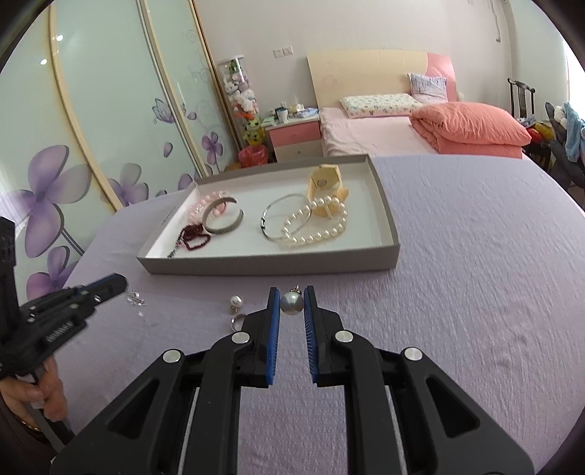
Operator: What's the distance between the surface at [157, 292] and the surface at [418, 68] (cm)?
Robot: 247.3 cm
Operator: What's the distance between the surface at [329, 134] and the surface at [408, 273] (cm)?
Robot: 138.2 cm
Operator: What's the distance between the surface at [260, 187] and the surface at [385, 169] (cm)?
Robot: 21.6 cm
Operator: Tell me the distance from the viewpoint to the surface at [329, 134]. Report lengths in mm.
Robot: 1373 mm
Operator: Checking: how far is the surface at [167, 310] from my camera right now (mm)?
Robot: 229 mm
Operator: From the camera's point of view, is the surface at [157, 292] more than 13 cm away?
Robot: Yes
